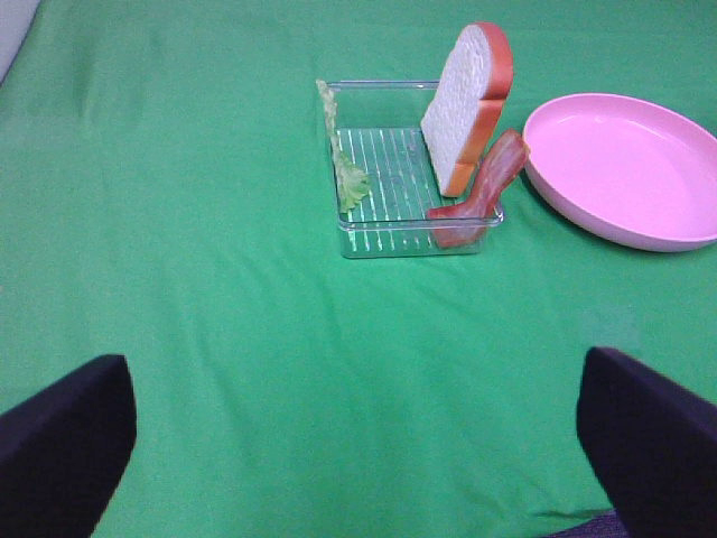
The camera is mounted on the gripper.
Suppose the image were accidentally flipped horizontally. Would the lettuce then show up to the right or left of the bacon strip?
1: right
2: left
1: right
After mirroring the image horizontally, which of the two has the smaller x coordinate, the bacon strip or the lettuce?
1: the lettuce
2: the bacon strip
2: the bacon strip
